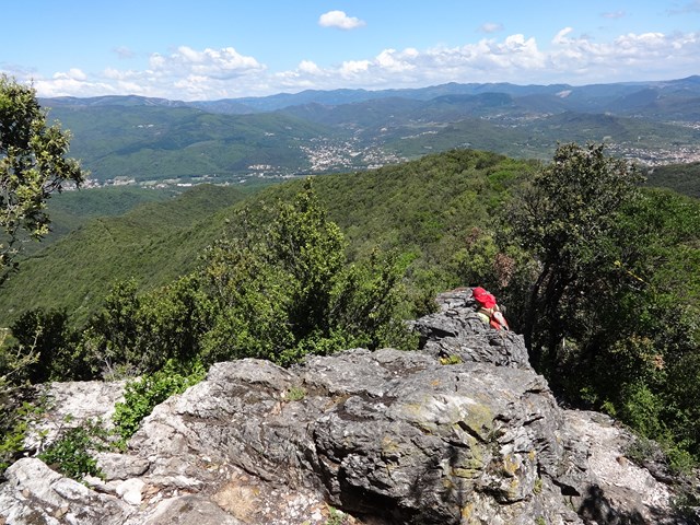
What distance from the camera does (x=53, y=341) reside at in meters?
20.9

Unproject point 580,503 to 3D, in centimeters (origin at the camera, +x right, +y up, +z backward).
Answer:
(657, -688, -1206)

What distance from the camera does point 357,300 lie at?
59.1ft

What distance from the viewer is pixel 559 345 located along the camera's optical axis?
2595cm

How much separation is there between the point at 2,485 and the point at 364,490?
7387 millimetres

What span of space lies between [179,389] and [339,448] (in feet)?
19.9

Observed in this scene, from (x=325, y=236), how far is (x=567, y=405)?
14.7m

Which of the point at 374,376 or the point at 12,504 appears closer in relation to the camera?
the point at 12,504

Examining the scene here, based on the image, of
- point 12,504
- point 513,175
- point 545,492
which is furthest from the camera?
point 513,175

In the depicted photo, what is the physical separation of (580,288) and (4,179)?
88.3 feet

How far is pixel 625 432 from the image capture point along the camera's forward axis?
17.9 metres

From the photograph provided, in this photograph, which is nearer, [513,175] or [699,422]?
[699,422]

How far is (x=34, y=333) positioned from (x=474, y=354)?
19786 mm

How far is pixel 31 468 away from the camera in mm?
8750

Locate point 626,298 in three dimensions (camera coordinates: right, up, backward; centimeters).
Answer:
(1287, -166, -1969)

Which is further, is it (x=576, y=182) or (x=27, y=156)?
(x=576, y=182)

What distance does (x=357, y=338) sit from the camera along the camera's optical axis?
1744 centimetres

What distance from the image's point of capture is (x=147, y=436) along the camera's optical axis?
36.7ft

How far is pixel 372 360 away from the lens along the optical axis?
14.3m

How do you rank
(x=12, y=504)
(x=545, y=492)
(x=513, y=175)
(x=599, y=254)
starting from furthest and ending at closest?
(x=513, y=175), (x=599, y=254), (x=545, y=492), (x=12, y=504)

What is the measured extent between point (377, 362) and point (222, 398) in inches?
199

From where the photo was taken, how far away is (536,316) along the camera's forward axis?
2547 cm

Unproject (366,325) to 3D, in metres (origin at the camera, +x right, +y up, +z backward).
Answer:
(0.74, -2.74, -18.41)
